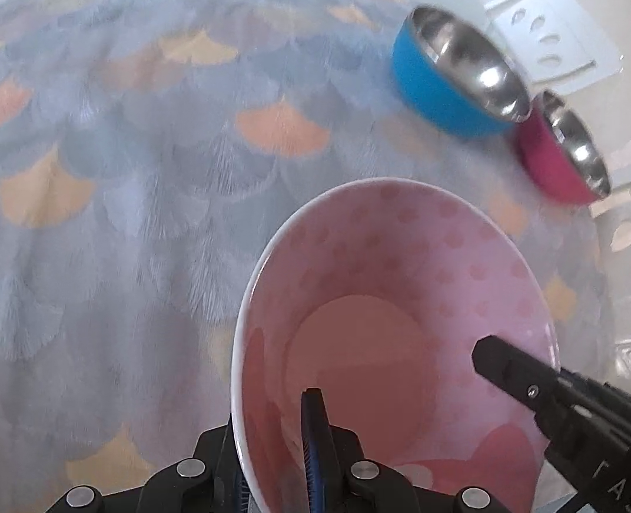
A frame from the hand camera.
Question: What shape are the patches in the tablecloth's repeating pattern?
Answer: Scallops, like fish scales

Question: Tell me the distance from the camera to the surface at (133, 388).
Answer: The camera is 0.13 m from the surface at (133, 388).

Question: What's the z-distance of the surface at (387, 55) from the camera?
Answer: Looks like 0.29 m.

Question: distance from camera to the surface at (407, 105)?
Answer: 0.27 m or so.

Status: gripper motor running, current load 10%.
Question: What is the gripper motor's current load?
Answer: 10%

Question: Checking: how far is the pink dotted bowl near (398, 314) from my camera right now?
Answer: I'd say 0.18 m.

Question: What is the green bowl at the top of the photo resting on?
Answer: That bowl is blue, not green; it's on the patterned cloth.

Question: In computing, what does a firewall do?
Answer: A firewall monitors network traffic and blocks connections that its rules don't allow.

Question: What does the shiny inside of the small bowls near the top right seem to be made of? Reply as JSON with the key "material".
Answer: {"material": "metal"}

